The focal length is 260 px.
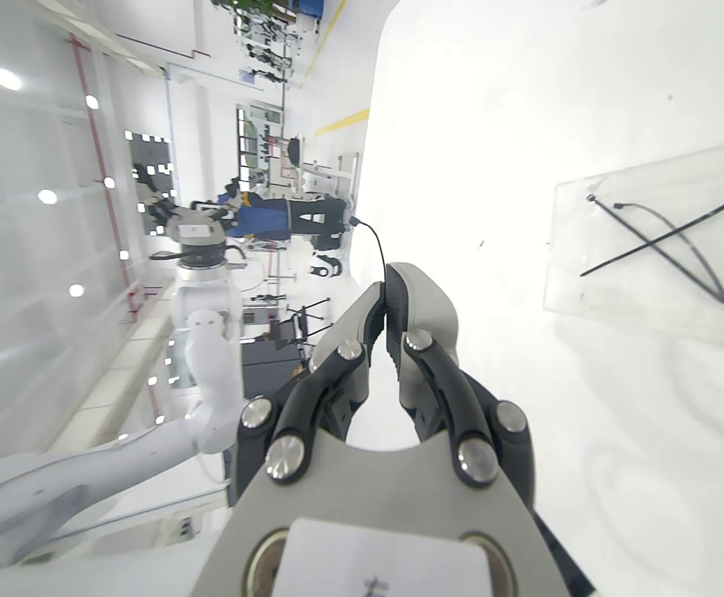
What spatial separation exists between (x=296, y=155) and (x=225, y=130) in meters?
4.956

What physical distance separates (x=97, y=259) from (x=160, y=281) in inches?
46.26

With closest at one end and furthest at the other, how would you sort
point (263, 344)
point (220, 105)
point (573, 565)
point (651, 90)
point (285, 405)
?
1. point (285, 405)
2. point (651, 90)
3. point (573, 565)
4. point (263, 344)
5. point (220, 105)

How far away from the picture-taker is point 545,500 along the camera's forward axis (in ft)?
0.734

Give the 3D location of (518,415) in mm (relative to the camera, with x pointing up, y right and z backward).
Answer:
(-38, 37, -70)

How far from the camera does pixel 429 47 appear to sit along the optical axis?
1.232ft

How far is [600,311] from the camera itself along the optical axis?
7.31 inches

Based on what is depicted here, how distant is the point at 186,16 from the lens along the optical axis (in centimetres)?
483.4

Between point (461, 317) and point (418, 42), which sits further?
point (418, 42)

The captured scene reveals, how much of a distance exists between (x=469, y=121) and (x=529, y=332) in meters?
0.253

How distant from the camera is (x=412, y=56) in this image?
419mm

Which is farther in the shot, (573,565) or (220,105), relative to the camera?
(220,105)

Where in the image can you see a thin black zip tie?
[382,254]

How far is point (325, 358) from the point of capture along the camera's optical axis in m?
0.088

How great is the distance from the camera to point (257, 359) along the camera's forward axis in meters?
4.433

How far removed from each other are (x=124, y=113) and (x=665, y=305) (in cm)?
836.8

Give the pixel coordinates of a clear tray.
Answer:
[593,294]

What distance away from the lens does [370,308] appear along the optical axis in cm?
10.9

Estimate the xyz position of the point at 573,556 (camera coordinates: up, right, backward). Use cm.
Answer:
(-22.4, 15.3, -20.3)
